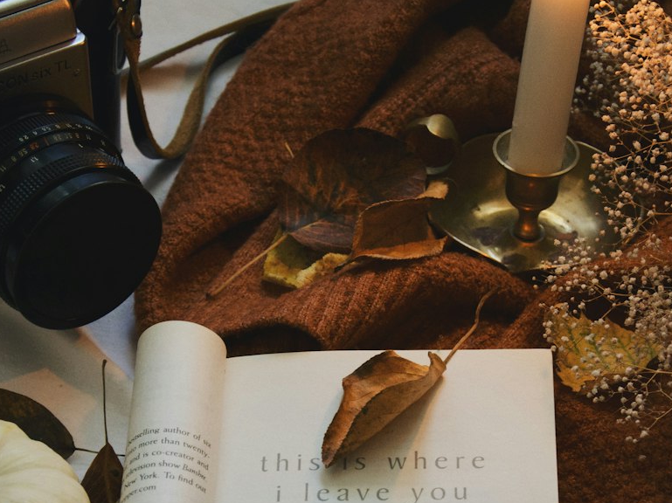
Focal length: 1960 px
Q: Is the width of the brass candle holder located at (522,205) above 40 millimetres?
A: Yes.
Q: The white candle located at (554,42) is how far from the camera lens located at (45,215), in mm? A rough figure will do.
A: Approximately 204 millimetres.
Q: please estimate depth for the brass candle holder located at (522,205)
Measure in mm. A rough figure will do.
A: Approximately 781 millimetres.
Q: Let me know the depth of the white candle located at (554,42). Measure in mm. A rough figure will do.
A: Approximately 745 millimetres.
